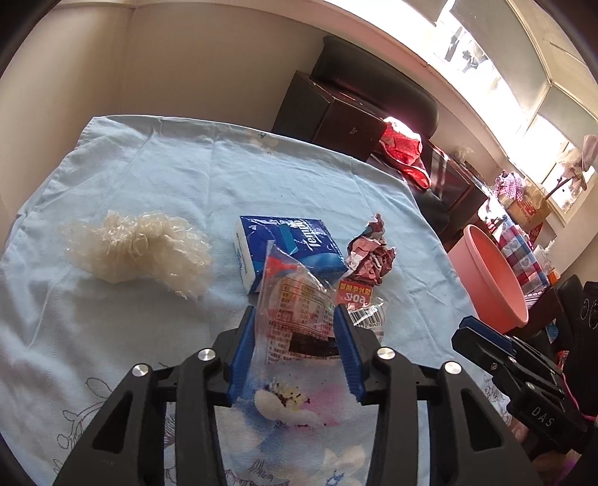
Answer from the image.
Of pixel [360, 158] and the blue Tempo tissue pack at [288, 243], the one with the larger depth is pixel [360, 158].
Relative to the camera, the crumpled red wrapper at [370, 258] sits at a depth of 7.4 in.
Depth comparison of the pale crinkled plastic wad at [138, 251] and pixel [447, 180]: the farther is pixel [447, 180].
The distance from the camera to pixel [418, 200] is 32.0 in.
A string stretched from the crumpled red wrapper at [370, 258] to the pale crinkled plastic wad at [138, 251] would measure 6.7 in.
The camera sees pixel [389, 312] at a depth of 7.5 in.
